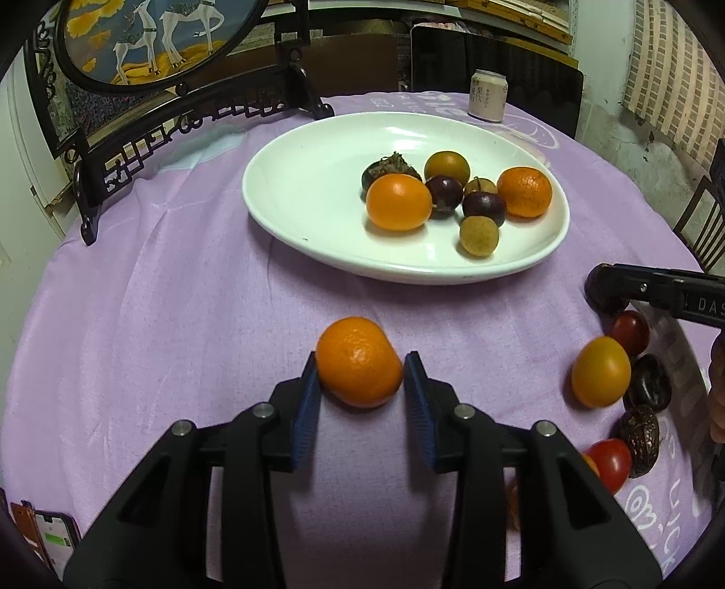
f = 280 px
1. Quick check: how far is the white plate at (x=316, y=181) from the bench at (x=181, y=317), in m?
Estimated: 0.154 m.
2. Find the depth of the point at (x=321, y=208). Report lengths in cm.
19.8 cm.
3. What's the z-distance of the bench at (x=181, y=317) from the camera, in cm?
That's 14.6 cm.
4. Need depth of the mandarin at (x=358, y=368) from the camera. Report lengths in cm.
The depth is 9.9 cm.
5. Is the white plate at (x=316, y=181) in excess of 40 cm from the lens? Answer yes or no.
no
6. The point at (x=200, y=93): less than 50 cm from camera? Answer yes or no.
yes
